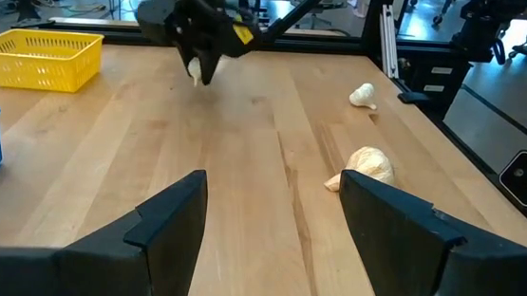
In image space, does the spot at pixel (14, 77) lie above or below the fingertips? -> Above.
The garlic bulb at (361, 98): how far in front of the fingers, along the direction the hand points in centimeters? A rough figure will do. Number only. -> 36
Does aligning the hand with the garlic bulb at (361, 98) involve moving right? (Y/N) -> Y.
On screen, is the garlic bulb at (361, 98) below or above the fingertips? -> Above.
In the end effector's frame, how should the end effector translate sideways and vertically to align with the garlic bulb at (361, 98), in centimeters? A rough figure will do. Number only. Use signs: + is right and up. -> [16, -5]
